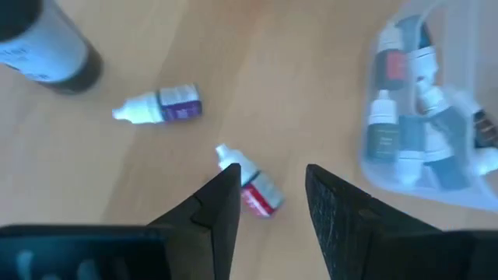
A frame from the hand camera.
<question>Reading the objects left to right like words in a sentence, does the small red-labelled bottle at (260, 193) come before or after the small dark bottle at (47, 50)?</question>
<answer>after</answer>
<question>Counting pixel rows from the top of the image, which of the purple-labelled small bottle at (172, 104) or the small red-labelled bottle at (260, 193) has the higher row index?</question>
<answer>the small red-labelled bottle</answer>
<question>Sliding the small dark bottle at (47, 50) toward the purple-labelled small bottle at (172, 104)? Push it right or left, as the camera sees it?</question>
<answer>right</answer>
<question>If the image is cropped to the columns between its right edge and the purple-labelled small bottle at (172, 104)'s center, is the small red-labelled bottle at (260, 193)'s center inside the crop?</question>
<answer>yes</answer>
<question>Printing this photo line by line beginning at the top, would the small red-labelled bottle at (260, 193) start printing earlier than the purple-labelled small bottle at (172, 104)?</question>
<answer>no</answer>
